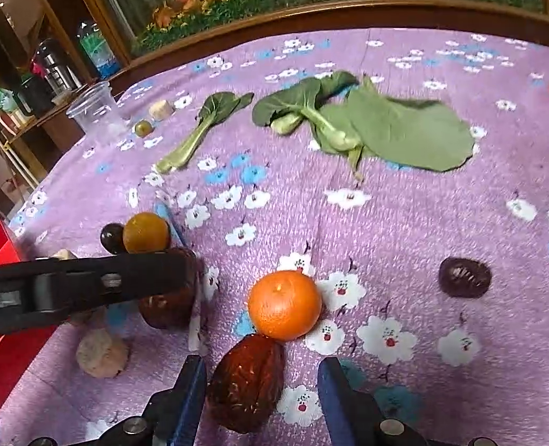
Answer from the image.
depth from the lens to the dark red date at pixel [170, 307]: 15.8 centimeters
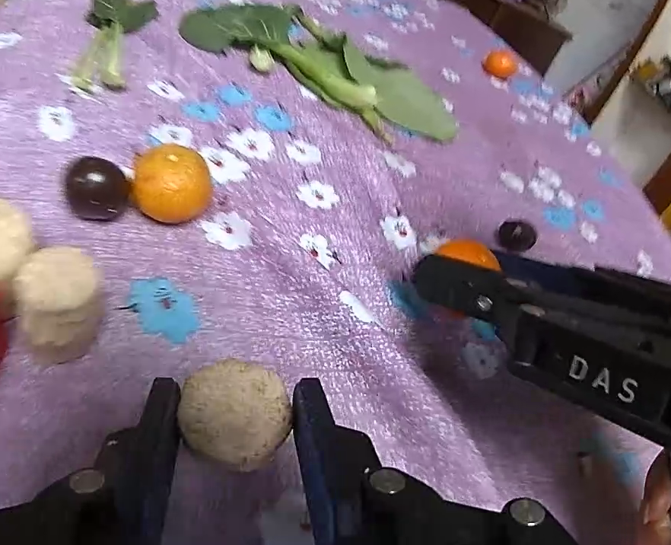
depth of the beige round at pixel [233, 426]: 11.1 centimeters
